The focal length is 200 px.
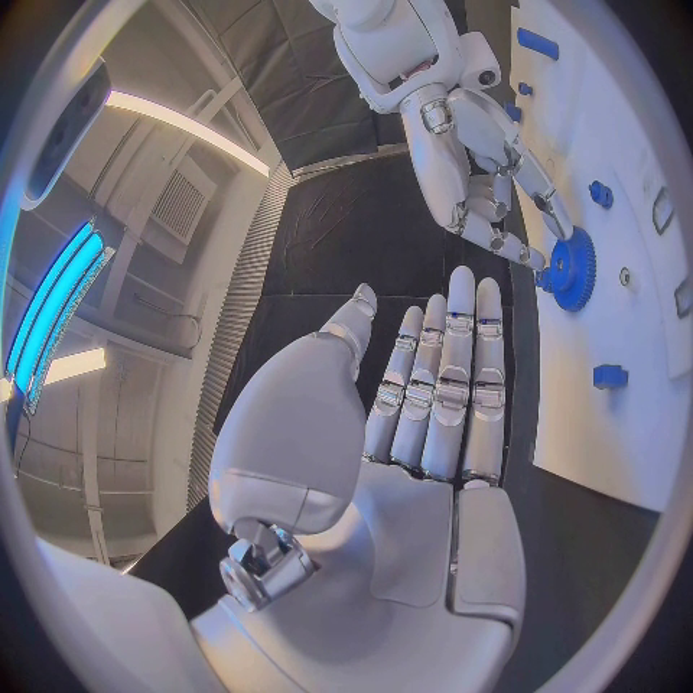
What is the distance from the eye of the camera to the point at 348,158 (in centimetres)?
103.2

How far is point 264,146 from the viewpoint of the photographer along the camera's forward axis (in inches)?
70.71

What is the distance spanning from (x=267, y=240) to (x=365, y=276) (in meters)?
0.836

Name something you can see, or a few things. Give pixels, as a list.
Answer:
- gear (571, 272)

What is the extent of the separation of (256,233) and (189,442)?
1442 mm

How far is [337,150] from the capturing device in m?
0.988

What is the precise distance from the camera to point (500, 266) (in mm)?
569

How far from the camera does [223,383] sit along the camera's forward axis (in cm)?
113.0

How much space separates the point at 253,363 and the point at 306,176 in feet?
3.575

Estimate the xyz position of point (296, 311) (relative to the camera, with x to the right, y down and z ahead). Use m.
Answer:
(-0.264, -0.154, 0.942)

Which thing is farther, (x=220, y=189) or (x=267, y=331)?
(x=220, y=189)

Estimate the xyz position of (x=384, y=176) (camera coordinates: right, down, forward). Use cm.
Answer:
(18.5, -73.8, 87.7)

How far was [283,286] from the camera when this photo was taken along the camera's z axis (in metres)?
1.025

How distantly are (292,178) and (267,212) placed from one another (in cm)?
29.3

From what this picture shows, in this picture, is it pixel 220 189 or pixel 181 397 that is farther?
pixel 220 189

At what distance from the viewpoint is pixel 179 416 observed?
1.277 meters

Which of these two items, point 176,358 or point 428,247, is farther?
point 176,358

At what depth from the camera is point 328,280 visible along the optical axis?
2.938ft
